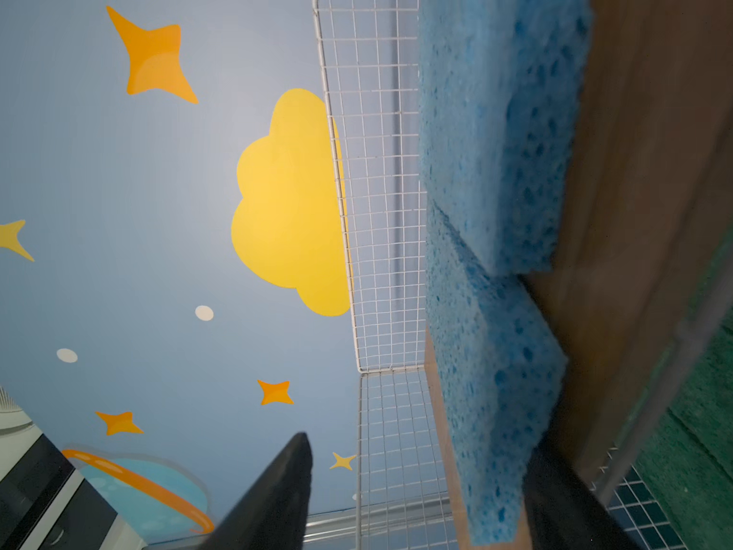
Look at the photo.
the green sponge at pixel 731,540 ahead of fingertips along the approach axis - 4 centimeters
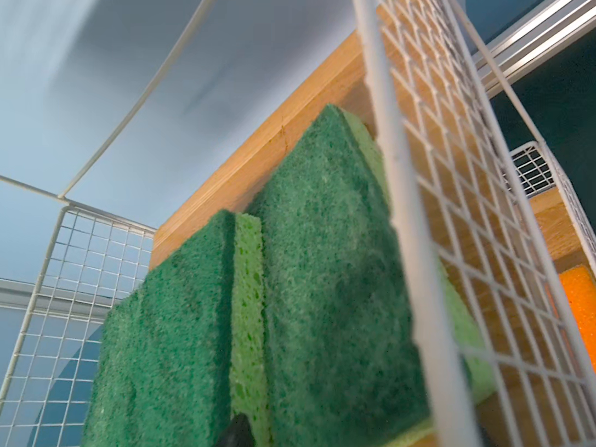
the green sponge at pixel 182,355 ahead of fingertips along the approach axis - 4 centimeters
